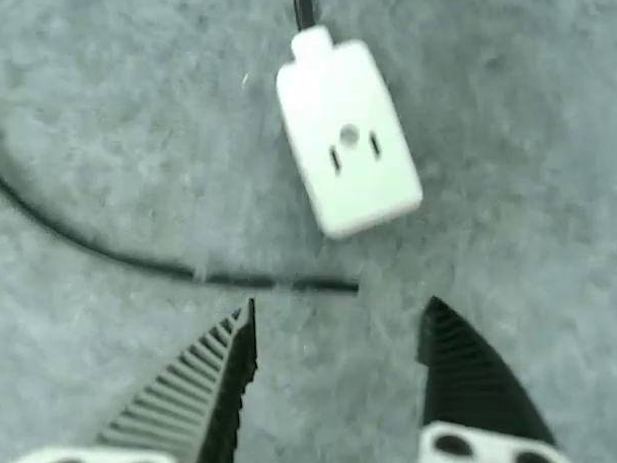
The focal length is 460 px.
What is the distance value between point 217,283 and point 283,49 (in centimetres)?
7.8

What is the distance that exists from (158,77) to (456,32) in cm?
9.3

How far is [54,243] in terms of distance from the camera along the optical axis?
15.0 centimetres

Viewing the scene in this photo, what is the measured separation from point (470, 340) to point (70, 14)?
0.144 m

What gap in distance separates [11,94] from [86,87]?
0.024m

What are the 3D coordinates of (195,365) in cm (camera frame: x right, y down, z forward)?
(-2.4, 2.8, 9.8)

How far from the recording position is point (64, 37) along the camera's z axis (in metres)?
0.138

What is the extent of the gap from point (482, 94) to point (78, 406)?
0.574 ft

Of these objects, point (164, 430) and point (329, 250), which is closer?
point (164, 430)

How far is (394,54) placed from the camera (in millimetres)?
145

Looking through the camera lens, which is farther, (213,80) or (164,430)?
(213,80)

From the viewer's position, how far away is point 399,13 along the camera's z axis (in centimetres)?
14.2

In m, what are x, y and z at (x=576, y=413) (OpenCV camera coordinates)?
(0.098, 0.066, 0.172)

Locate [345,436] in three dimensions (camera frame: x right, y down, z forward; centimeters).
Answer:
(1.4, 7.8, 17.7)

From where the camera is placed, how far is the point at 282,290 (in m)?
0.158

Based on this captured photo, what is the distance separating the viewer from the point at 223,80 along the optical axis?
14.3 cm

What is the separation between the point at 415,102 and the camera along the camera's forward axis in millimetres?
148

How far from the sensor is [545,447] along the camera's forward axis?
0.240 ft

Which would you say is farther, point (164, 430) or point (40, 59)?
point (40, 59)

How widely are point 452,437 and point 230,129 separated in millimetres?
108

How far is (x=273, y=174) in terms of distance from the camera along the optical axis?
5.96 inches
